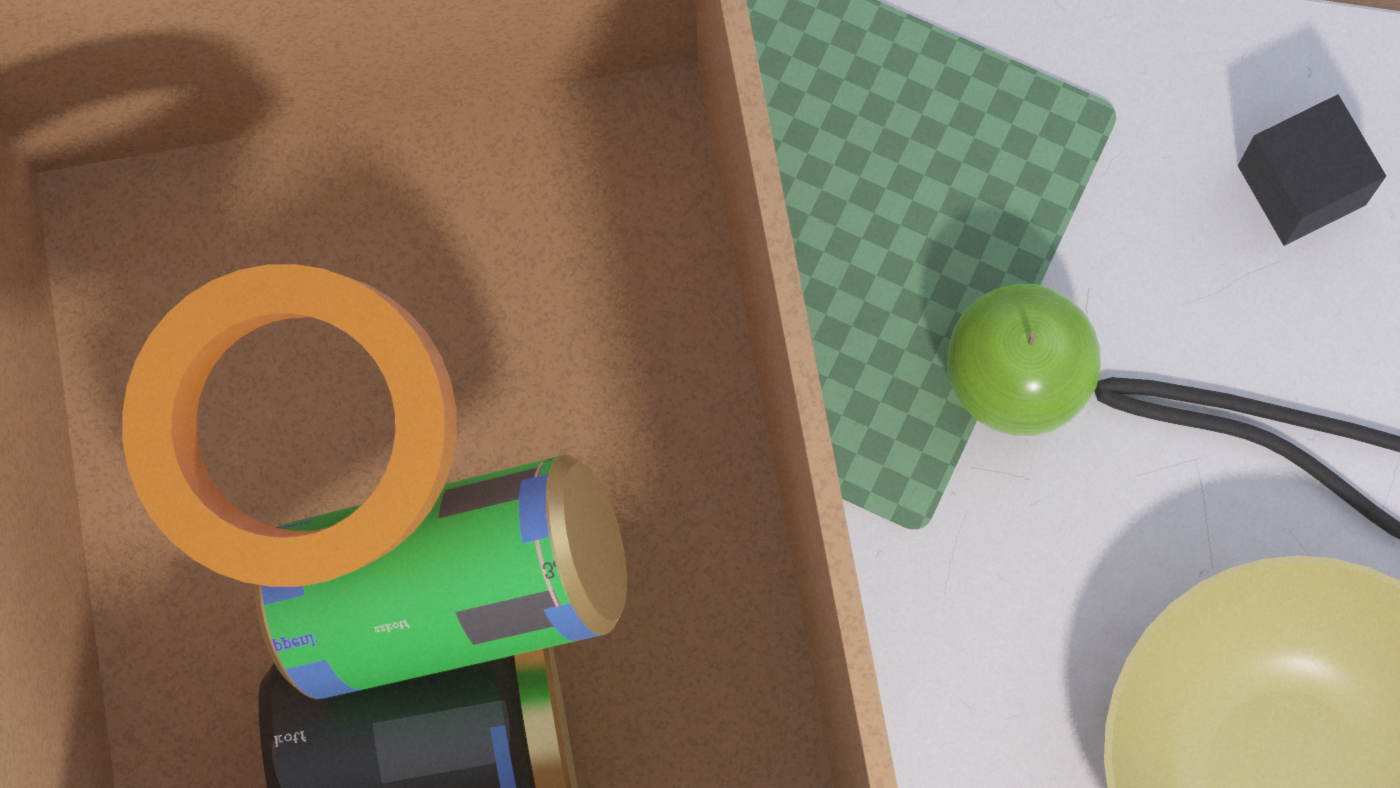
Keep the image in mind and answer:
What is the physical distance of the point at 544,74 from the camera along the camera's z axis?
1.21 metres

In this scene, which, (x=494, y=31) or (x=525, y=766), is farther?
(x=494, y=31)

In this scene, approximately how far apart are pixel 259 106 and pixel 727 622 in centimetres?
28.5

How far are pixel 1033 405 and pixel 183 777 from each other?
36.9 centimetres

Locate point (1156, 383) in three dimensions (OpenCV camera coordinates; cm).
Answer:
(18.8, -0.4, 119.3)

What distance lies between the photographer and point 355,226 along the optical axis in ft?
3.98

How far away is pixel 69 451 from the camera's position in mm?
1187

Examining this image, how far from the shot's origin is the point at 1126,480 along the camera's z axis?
119.0 centimetres

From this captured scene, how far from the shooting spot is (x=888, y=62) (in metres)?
1.23

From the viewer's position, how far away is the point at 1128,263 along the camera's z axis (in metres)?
1.21

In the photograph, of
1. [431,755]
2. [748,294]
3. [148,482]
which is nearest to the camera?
[148,482]

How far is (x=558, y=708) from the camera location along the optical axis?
3.577ft

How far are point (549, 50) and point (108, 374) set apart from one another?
8.90 inches

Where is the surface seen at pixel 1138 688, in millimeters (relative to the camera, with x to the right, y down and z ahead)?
(172, 115, 1136)

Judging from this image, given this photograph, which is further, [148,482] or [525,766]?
[525,766]

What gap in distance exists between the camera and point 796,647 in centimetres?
116.9

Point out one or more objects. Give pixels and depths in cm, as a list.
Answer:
- block (1311, 169): 117.9 cm

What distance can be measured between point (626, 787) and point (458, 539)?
0.590 ft
